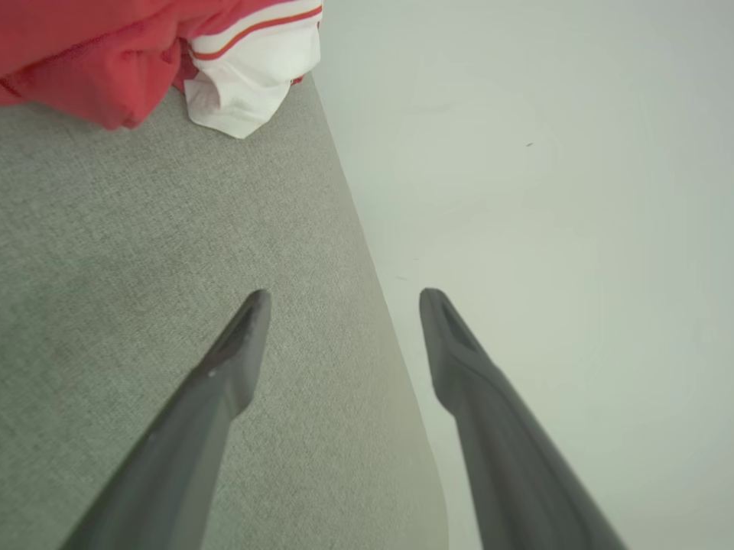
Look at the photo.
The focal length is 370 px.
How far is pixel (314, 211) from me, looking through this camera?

30.5cm

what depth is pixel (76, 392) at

11.7cm

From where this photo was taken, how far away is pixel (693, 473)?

83.0cm

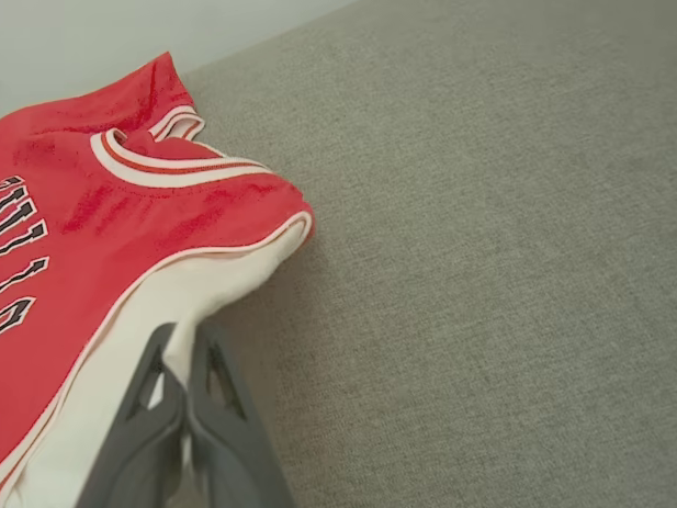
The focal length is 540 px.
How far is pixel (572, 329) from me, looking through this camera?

22.2cm

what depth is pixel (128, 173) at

28.3cm

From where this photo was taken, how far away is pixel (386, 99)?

32.9cm

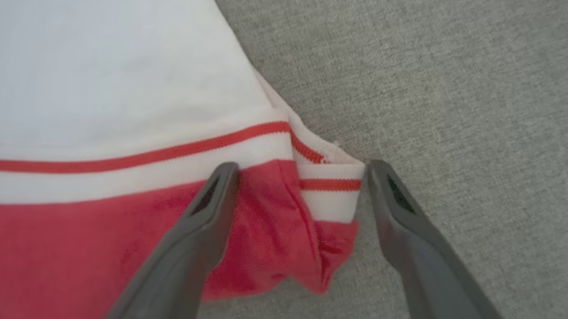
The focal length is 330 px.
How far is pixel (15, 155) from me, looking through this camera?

11.8cm

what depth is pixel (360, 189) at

10.3cm

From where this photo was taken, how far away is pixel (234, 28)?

11.5cm

